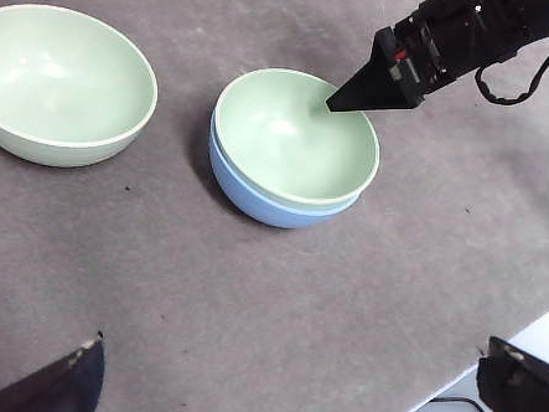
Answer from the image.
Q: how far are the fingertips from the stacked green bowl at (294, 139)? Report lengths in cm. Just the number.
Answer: 40.9
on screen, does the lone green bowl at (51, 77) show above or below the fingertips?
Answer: above
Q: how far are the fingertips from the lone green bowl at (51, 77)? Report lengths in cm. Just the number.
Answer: 41.3
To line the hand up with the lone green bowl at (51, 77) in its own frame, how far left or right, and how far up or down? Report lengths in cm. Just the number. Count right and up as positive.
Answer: [-19.7, 3.9]
